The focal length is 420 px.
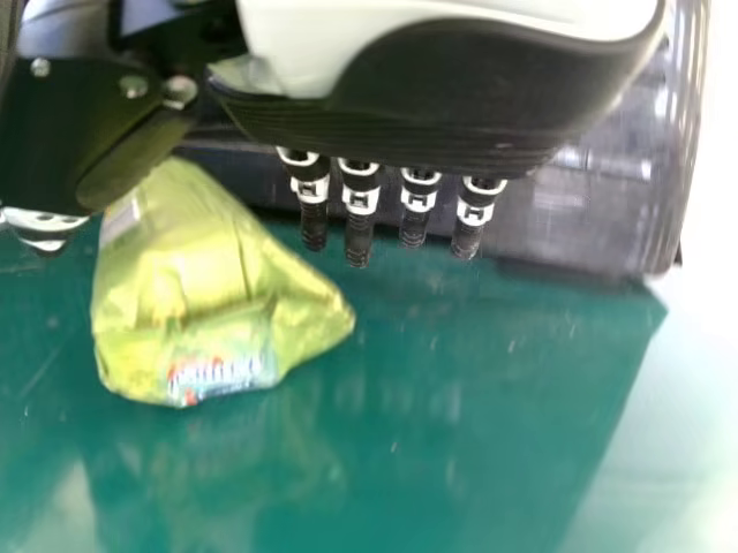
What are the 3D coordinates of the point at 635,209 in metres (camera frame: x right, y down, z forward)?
(0.114, -0.018, 0.172)

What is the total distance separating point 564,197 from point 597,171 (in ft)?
0.065

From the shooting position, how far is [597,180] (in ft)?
0.571

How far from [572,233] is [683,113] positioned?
0.078m

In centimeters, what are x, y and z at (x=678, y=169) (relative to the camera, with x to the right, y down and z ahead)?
(13.4, -3.6, 16.1)

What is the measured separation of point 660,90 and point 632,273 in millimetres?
86

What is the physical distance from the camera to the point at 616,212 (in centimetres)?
17.5

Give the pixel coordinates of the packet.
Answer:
(196, 288)

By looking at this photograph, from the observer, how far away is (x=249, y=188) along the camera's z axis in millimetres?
254

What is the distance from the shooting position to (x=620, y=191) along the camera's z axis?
0.565 feet

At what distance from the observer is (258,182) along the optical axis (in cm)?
25.2

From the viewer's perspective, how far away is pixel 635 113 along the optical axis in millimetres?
161

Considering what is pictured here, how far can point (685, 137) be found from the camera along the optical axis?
15.7cm

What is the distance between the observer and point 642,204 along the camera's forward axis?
17.0 cm

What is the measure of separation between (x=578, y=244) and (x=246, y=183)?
0.194 m
